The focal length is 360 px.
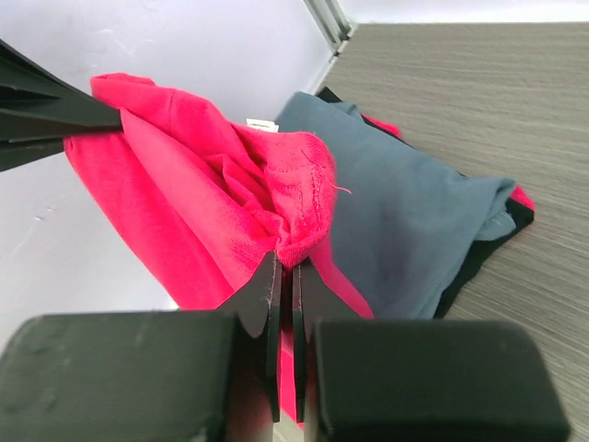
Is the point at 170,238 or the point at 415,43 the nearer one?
the point at 170,238

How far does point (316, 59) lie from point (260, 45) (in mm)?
108

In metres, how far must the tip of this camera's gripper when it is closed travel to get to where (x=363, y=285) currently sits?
0.117

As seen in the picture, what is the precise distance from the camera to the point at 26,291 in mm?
391

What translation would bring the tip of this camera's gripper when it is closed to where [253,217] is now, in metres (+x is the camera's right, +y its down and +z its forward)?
(-0.017, -0.019, 0.015)

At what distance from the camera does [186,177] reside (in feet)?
0.622

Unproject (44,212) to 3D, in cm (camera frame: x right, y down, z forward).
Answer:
(-26.5, -0.9, 37.7)

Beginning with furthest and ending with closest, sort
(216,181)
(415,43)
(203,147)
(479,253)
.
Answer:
(415,43)
(479,253)
(203,147)
(216,181)

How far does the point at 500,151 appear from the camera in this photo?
317mm

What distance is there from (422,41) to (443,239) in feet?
0.969

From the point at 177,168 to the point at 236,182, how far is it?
37mm

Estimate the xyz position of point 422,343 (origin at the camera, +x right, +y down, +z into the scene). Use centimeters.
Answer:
(1.2, 1.1, 3.3)

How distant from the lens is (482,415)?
3.0 centimetres

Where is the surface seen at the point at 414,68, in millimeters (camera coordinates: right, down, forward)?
(136, -174, 410)

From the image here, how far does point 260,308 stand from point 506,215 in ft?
0.695

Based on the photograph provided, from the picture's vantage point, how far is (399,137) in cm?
37.9

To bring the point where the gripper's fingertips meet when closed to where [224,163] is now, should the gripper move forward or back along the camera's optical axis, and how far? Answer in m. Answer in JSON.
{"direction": "forward", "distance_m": 0.047}

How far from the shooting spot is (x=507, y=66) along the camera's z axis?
0.348m

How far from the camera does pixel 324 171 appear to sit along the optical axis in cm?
14.2

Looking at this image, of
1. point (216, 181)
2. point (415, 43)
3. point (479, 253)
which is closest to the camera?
point (216, 181)

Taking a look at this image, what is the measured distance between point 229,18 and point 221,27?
0.052 ft

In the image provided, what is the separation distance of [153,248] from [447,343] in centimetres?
21.6

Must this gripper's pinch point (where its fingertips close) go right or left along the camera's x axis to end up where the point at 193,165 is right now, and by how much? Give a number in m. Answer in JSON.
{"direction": "left", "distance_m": 0.053}

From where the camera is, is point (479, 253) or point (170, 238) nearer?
point (170, 238)

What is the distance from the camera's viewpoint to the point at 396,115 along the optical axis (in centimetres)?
39.5

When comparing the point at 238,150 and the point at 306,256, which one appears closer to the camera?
the point at 306,256

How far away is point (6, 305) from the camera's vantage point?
1.257ft
